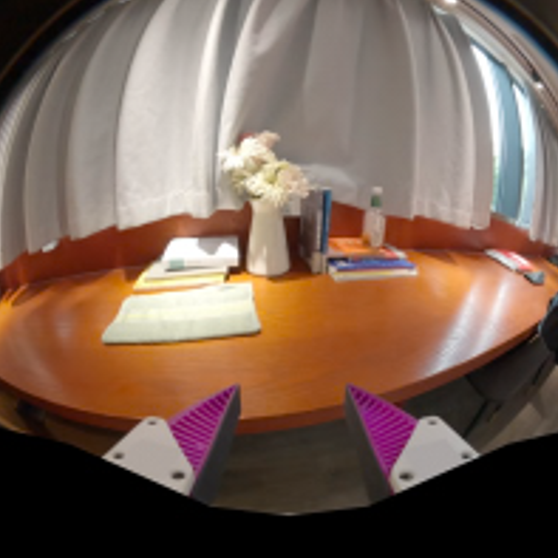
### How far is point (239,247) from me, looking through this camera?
833 millimeters

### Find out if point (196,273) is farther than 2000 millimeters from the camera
no

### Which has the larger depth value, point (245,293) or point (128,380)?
point (245,293)

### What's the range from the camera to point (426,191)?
789 millimeters

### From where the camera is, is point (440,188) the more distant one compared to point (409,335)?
yes

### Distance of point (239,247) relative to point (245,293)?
283 millimeters

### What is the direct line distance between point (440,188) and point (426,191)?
63 millimeters

